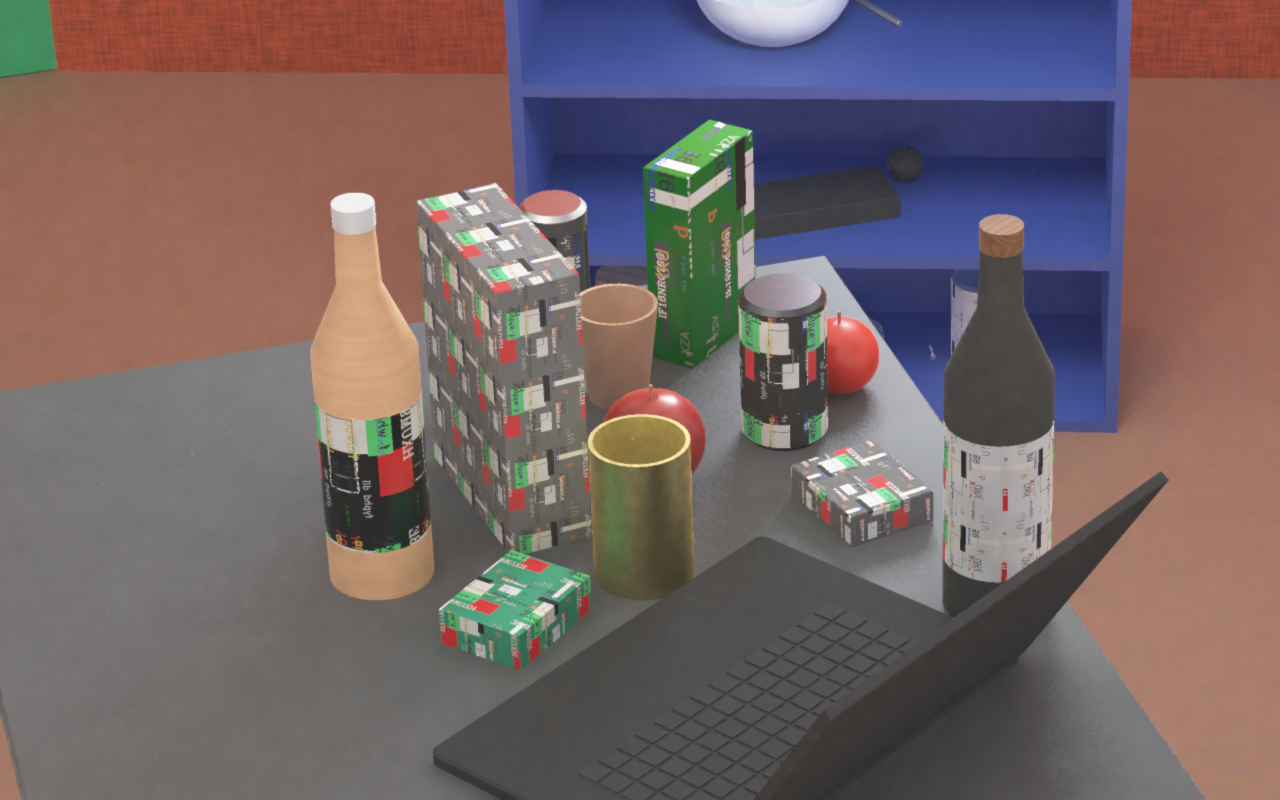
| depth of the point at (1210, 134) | 5.1 metres. |
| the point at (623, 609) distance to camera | 2.7 metres. |
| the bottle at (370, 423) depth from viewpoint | 2.7 metres. |
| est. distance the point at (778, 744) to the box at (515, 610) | 0.2 metres. |
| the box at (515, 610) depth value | 2.7 metres. |
